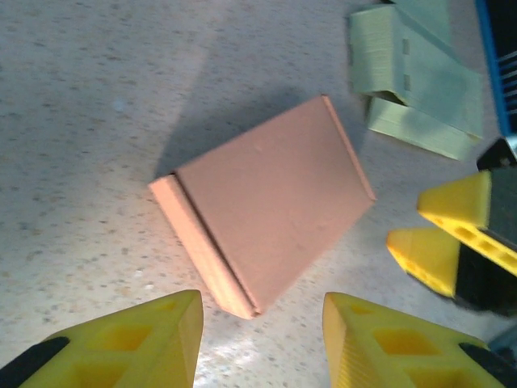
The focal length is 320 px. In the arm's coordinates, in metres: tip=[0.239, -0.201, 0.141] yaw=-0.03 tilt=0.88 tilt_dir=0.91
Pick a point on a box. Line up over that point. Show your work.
Box: at (255, 208)
Spot straight below the gripper: (144, 281)
Gap right in the image ≈ 0.054 m
Gap up in the image ≈ 0.046 m
Image right, in the arm's axes = (cos(yaw), sin(yaw)) = (cos(-0.03), sin(-0.03)) = (1.000, -0.030)
Image up, in the arm's axes = (-sin(yaw), cos(yaw)) = (0.030, 1.000)
Move = gap right × image right + gap up × image up = 0.054 × (1.000, -0.030) + 0.046 × (0.030, 1.000) = (0.055, 0.044) m
New position = tip + move = (0.239, -0.201) + (0.055, 0.044) = (0.294, -0.157) m
Distance to move = √(0.055² + 0.044²) = 0.070 m
Lined up before moving (within 0.02 m)? 0.070 ≥ 0.02, so no
